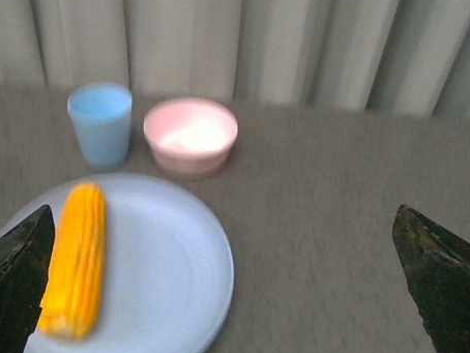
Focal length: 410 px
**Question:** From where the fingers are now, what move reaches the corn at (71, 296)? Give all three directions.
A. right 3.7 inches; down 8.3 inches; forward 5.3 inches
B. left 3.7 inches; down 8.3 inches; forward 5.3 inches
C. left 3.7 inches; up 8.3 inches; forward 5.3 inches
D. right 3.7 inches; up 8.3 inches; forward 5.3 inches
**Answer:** B

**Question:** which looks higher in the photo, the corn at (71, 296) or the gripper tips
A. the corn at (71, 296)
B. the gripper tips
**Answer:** B

